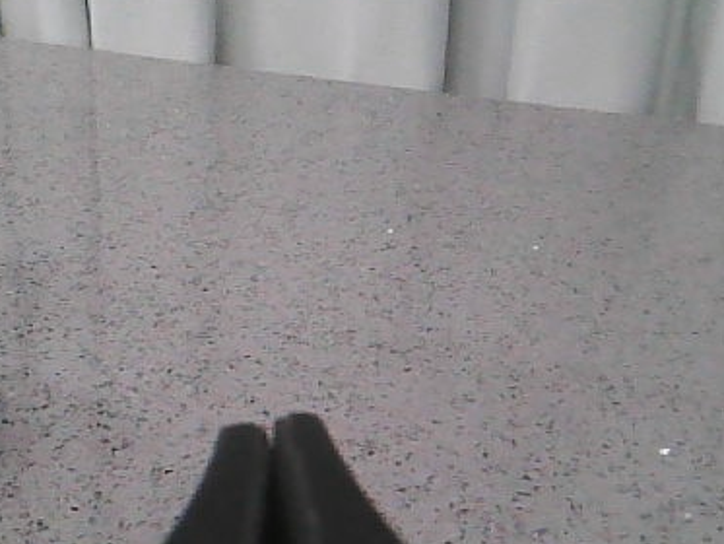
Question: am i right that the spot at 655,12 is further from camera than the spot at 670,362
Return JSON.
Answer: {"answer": true}

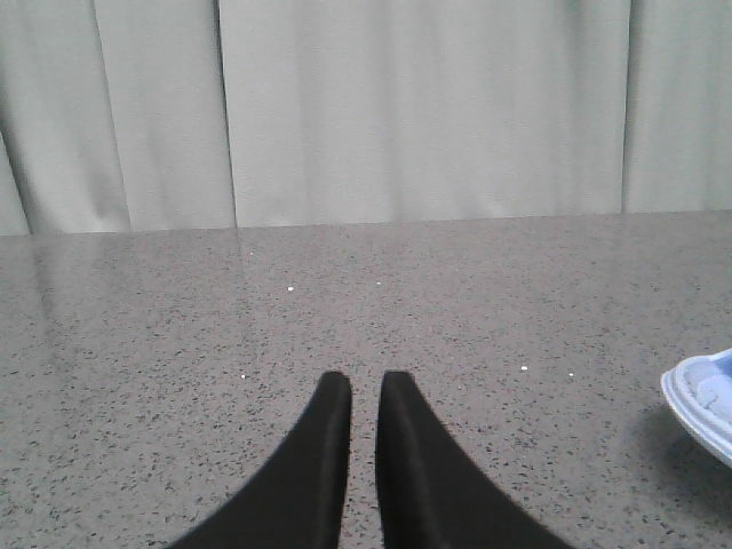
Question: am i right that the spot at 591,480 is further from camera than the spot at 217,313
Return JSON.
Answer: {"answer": false}

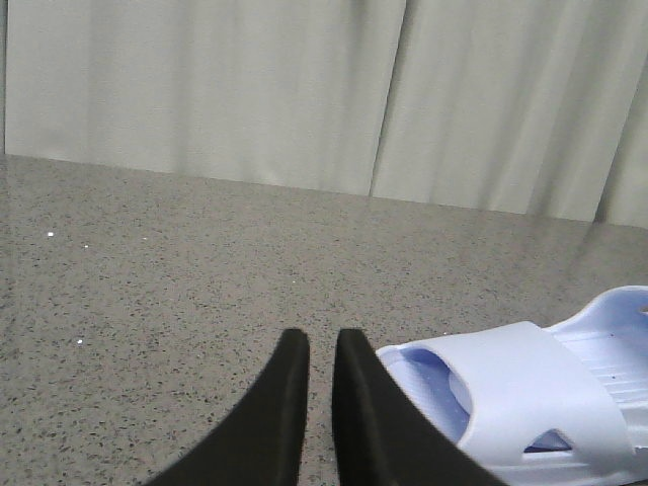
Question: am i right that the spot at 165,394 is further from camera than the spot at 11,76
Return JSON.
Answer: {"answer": false}

